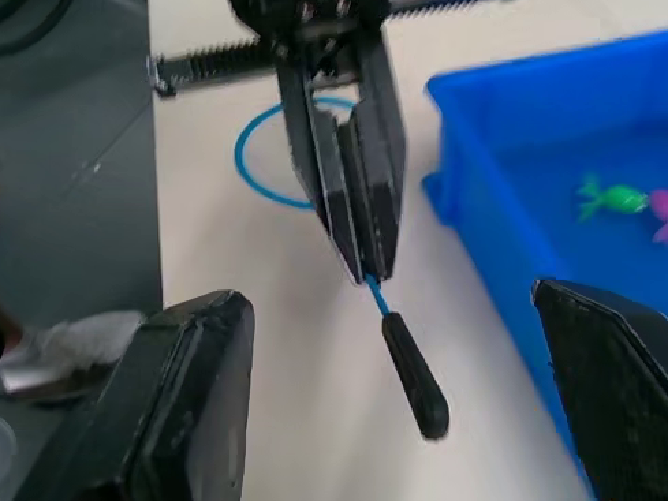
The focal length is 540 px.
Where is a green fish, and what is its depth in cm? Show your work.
Position in the image: (624, 199)
Edge pixels: (591, 198), (647, 195)
Apparent span = sqrt((647 - 591)^2 + (198 - 195)^2) = 56 px
Actual span: about 3.0 cm
Distance from the camera = focal length * actual span / apparent span = 540 * 3.0 / 56 = 28.9 cm
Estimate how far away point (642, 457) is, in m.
0.065
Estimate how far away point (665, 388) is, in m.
0.062
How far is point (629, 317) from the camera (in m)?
0.072
